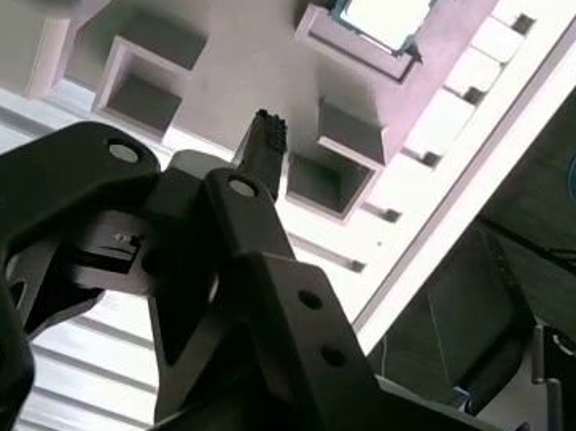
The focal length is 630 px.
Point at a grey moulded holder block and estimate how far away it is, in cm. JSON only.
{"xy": [155, 54], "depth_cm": 25.7}
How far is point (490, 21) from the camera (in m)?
0.292
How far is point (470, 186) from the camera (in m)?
0.343
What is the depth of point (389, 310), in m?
0.393
